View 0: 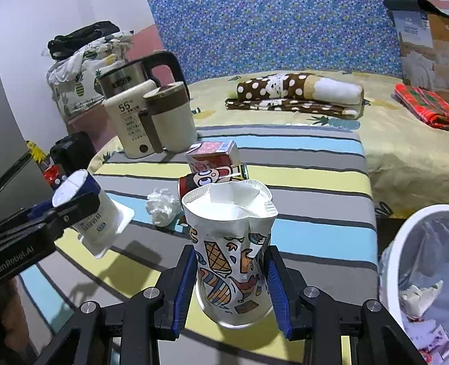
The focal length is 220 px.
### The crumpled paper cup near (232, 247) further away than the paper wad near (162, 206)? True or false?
false

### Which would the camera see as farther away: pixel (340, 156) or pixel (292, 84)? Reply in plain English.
I think pixel (292, 84).

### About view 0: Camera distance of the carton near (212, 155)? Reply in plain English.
That's 29.4 centimeters.

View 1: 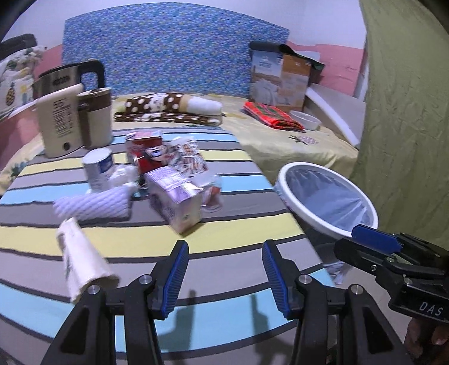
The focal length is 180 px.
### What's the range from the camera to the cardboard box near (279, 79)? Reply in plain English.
108.7 centimeters from the camera.

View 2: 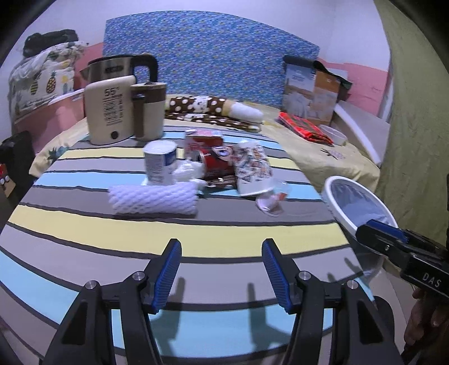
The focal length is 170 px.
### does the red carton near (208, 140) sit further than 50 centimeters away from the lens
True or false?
false

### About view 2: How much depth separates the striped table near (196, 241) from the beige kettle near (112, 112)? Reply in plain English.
Looks like 11.1 centimeters.

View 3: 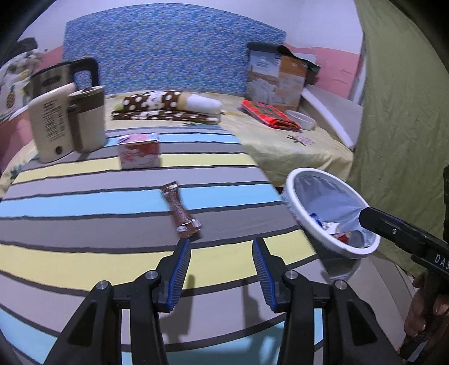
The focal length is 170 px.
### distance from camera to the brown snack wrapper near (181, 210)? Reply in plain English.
I'd estimate 20.5 centimeters.

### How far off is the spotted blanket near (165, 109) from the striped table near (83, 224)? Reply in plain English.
About 65.3 centimeters apart.

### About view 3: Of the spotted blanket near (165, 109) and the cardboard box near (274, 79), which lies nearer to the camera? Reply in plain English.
The spotted blanket is closer.

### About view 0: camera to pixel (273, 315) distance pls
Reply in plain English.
Roughly 15.0 centimeters from the viewpoint.

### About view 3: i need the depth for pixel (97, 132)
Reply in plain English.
Pixel (97, 132) sits about 27.2 centimeters away.

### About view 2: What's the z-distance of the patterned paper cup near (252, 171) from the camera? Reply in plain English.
The camera is 24.5 centimeters from the patterned paper cup near (252, 171).

